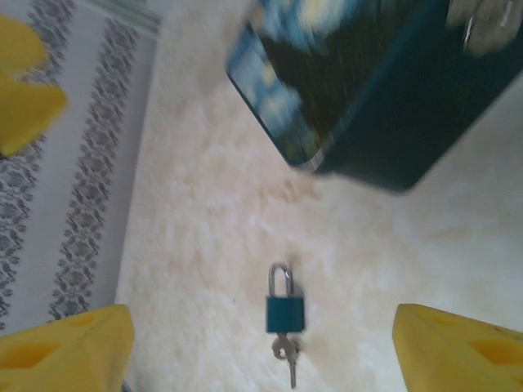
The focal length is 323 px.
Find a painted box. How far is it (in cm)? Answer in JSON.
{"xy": [351, 90], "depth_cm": 11.9}
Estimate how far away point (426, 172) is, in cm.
16.7
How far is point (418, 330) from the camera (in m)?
0.080
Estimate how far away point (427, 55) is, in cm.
11.2
